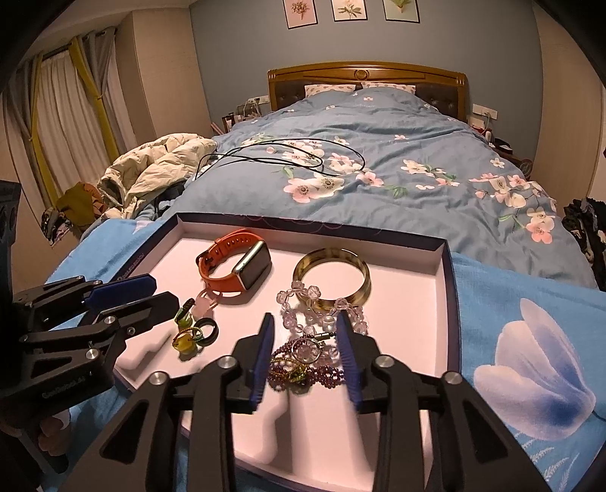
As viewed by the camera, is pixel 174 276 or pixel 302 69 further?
pixel 302 69

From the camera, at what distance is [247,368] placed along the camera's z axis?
0.251 ft

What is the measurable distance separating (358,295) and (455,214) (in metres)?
0.403

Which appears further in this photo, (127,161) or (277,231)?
(127,161)

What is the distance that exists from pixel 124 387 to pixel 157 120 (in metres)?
2.565

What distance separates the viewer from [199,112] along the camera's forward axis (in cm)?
213.5

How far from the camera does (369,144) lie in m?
0.768

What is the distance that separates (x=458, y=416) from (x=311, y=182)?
0.496 m

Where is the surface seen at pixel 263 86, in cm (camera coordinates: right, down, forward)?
(-41.7, -181.5, 187.5)

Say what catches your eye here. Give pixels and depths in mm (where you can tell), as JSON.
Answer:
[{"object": "tray", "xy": [443, 303], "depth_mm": 146}, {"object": "tangled purple bead bracelet", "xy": [303, 373]}]

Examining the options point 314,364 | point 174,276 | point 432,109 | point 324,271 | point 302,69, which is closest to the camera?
point 314,364

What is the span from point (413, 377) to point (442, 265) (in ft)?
0.423

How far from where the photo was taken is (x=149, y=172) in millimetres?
635

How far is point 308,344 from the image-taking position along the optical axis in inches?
5.68

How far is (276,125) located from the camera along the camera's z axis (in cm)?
82.5

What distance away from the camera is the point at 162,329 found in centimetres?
17.0

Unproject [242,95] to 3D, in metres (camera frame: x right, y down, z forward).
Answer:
(-0.670, -1.831, 2.000)

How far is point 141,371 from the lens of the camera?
5.52 inches
